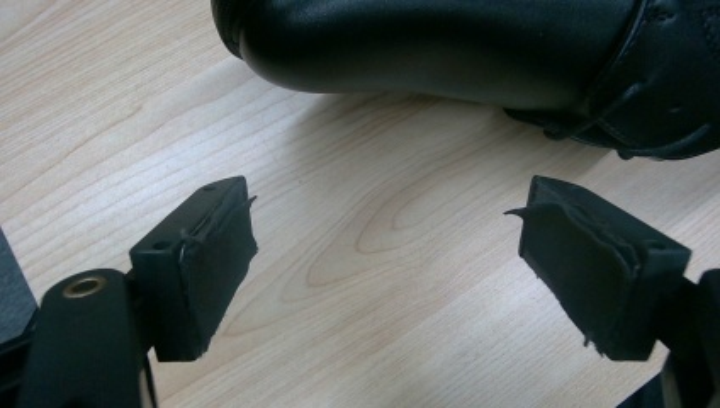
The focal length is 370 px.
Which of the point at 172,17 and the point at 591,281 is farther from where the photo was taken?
the point at 172,17

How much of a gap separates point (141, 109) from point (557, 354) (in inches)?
9.92

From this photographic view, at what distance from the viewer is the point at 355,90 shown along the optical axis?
5.75 inches

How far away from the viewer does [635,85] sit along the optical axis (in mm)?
126

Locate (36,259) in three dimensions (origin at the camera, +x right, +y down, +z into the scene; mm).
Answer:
(-163, 28, 184)

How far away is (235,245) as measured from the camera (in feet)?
0.309

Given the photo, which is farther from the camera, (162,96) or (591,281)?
(162,96)

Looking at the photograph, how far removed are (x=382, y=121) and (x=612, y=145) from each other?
0.350 ft

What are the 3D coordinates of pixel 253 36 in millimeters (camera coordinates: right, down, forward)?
(-36, -57, 124)

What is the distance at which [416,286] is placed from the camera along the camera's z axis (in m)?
0.185

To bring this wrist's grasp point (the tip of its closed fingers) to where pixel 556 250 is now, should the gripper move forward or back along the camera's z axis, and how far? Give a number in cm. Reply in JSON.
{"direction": "back", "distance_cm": 2.3}

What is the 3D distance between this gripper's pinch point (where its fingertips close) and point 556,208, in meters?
0.044

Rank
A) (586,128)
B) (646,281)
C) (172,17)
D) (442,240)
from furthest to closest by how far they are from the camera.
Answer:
(172,17)
(442,240)
(586,128)
(646,281)

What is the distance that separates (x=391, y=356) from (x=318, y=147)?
0.113 metres

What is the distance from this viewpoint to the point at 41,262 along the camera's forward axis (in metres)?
0.184

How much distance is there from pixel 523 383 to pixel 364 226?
10.9 cm

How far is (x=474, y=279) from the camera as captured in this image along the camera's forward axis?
187mm

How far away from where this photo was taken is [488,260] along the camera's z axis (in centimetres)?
18.9

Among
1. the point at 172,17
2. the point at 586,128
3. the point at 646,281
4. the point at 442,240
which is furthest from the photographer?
the point at 172,17

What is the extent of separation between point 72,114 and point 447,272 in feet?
0.717

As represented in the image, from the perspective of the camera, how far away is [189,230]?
0.077 meters

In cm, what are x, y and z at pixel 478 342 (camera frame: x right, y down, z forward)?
(5.8, 6.8, 18.1)

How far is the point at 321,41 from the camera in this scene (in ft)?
0.400

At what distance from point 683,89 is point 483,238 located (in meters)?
0.099

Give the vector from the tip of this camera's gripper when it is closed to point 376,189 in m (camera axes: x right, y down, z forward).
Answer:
(-0.001, -0.010, 0.083)

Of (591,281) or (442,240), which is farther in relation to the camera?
(442,240)

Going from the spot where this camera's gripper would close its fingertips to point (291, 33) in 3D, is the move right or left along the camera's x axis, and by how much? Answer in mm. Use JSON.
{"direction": "left", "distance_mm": 32}
